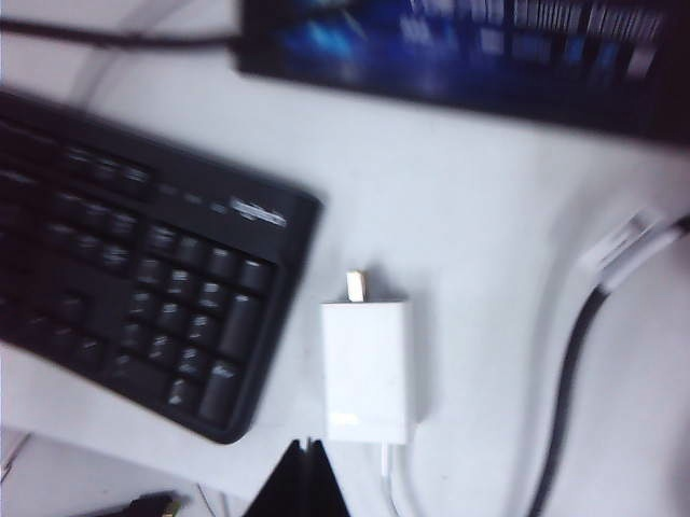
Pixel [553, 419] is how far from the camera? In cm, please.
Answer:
Approximately 23.5 centimeters.
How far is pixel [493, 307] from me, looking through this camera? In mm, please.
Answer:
249 millimeters.
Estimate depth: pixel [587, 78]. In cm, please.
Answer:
Looks like 22.7 centimeters.
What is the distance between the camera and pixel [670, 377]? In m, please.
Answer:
0.231 meters or so.
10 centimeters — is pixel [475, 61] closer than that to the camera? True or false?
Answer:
false
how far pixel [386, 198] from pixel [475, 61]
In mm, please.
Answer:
Looks like 79 millimeters.
